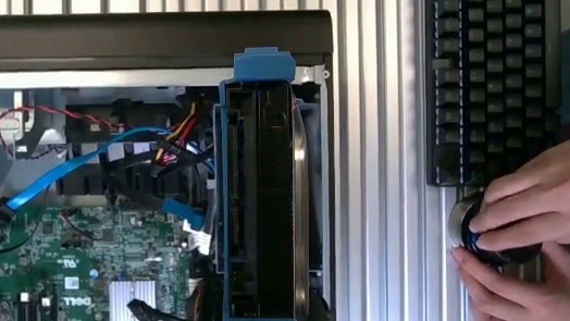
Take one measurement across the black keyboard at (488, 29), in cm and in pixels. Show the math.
Actual size ≈ 12.2 cm
Opposite edges: (428, 29), (559, 29)
Size in pixels = 559 - 428 = 131 px
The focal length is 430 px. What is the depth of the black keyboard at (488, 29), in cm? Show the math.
Depth = focal length · actual size / size in pixels = 430 · 12.2 / 131 = 40.0 cm
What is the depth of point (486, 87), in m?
0.407
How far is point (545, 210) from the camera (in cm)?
34.1
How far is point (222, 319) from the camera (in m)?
0.120
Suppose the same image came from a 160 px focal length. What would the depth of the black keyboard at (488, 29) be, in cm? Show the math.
Depth = focal length · actual size / size in pixels = 160 · 12.2 / 131 = 14.9 cm
